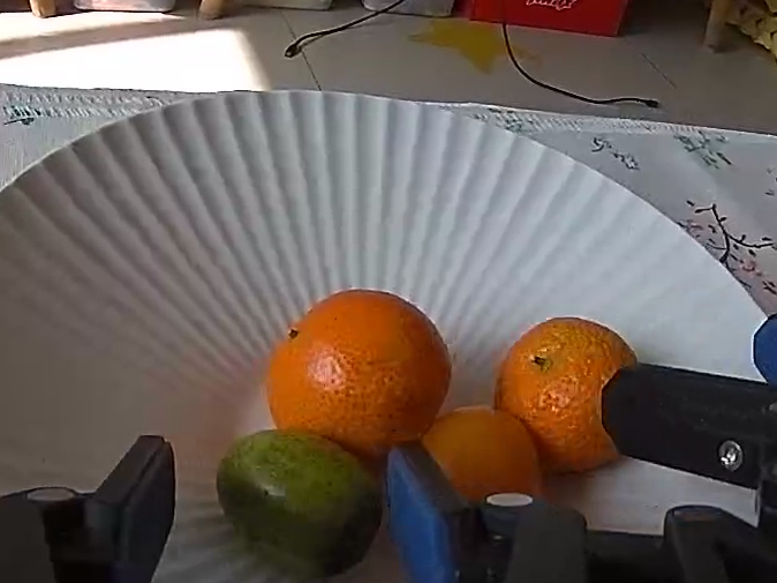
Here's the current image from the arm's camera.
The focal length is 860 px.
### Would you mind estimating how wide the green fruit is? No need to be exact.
3 cm.

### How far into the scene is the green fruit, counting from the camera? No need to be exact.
16 cm.

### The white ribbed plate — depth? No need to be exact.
21 cm.

